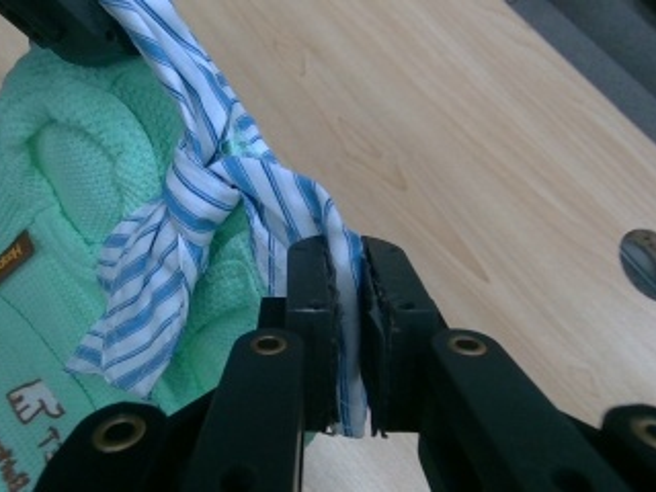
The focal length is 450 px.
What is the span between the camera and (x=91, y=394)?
180mm

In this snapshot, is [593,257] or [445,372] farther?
[593,257]

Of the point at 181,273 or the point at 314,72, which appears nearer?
the point at 181,273

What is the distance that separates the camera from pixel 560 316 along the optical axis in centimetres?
25.9

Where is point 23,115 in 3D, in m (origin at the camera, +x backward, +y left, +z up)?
(-0.108, 0.077, 0.033)

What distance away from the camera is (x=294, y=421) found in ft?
0.18

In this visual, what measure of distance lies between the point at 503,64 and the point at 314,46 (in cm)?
13.7

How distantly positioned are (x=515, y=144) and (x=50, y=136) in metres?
0.27

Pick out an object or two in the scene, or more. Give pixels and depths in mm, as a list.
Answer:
- blue-and-white striped ribbon (199, 193): 93 mm
- round metal insert (654, 265): 289 mm

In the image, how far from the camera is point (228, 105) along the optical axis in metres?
0.10

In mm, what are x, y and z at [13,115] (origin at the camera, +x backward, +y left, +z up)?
(-108, 80, 33)

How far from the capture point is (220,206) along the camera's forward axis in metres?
0.10

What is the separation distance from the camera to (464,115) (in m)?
0.30

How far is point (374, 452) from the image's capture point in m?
0.21

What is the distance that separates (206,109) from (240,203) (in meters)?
0.02

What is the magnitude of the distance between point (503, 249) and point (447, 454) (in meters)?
0.22

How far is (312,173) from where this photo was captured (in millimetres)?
257

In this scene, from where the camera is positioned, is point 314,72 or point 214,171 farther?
point 314,72
